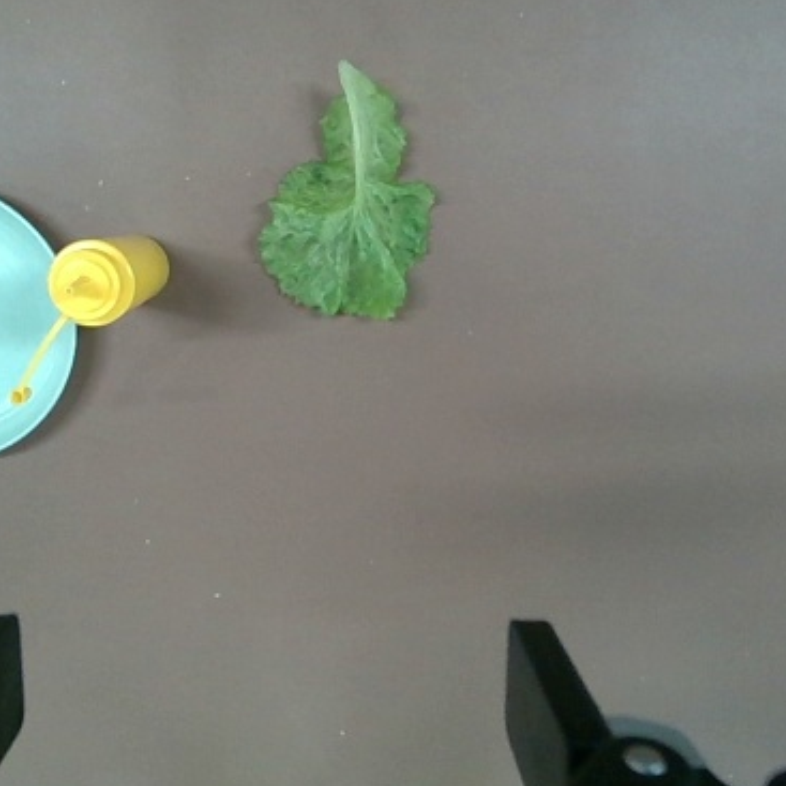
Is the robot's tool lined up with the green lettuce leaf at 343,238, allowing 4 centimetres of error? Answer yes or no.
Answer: No.
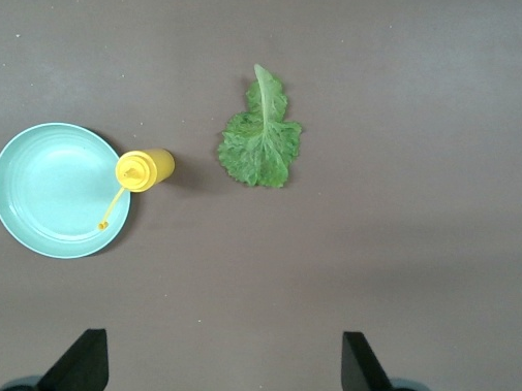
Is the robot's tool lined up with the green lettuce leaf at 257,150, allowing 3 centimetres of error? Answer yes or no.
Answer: No.
